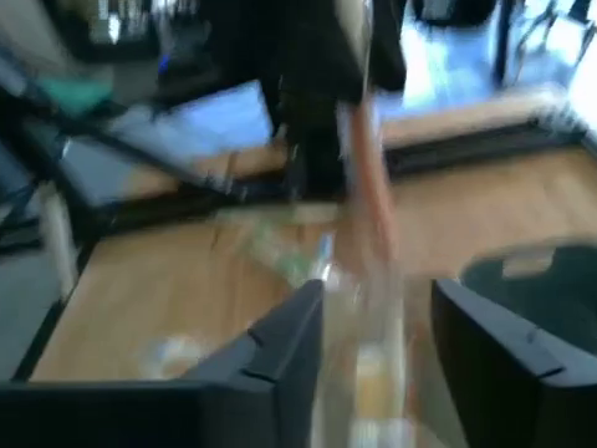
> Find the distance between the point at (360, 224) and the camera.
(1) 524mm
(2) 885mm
1
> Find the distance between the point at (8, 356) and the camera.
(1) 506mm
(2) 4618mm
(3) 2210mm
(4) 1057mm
1
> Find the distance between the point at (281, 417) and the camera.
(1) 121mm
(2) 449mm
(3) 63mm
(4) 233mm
3
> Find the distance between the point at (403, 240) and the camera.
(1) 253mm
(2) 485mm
2
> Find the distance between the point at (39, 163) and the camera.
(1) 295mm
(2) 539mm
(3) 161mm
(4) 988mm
2
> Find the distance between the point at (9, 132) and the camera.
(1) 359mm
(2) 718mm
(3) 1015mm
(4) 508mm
4
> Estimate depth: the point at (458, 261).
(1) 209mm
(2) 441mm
2
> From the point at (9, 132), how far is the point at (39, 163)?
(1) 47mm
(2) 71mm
1
